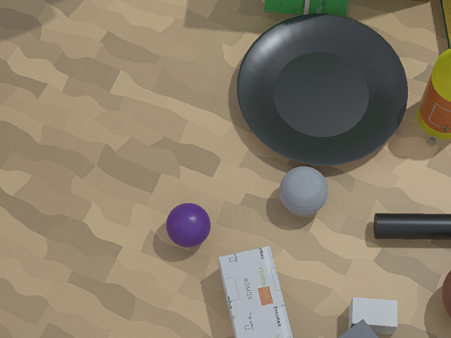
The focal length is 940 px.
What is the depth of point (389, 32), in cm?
100.1
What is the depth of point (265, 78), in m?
0.972
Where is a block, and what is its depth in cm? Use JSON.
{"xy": [374, 314], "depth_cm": 85.3}
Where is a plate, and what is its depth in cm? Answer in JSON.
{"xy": [322, 89], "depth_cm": 97.1}
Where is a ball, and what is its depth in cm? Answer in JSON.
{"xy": [304, 191], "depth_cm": 88.4}
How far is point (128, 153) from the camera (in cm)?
95.2
